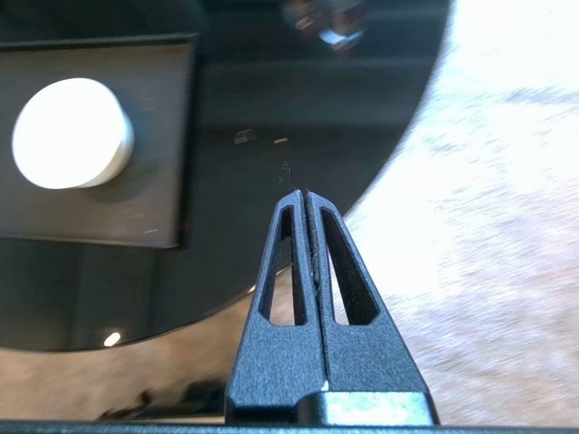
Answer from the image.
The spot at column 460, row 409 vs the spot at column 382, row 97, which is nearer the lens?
The spot at column 382, row 97.
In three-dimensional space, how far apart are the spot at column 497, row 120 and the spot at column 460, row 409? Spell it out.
Fifty-nine centimetres.
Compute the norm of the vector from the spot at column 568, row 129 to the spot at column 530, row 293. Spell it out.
Thirty-five centimetres.
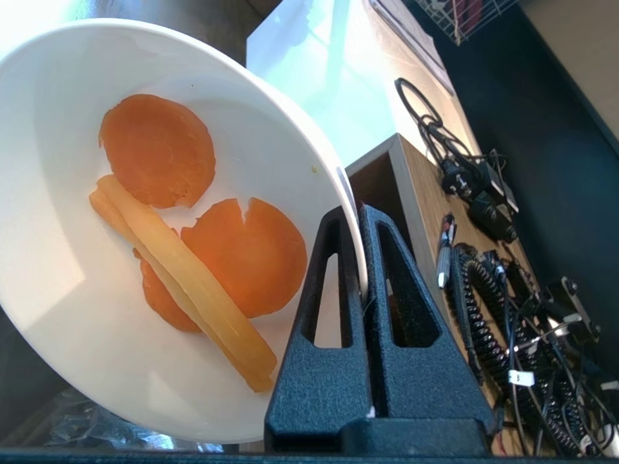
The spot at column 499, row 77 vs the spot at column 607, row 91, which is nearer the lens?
The spot at column 607, row 91.
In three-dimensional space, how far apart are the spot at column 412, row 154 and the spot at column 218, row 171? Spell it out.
Thirty-five centimetres.
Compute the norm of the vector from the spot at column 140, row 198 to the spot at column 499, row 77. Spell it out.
Ninety-five centimetres.
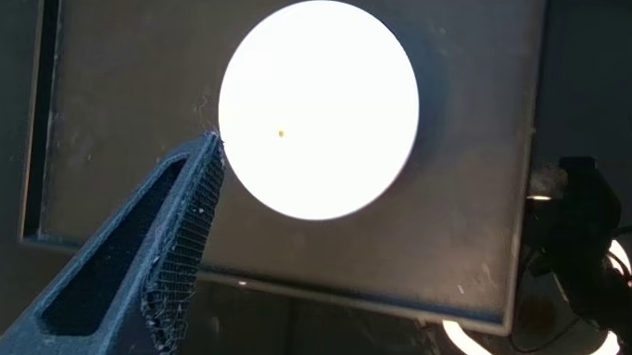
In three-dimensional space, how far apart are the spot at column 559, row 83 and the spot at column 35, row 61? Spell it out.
Thirty-eight centimetres.
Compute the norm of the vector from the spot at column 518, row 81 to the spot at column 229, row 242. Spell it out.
Twenty-two centimetres.
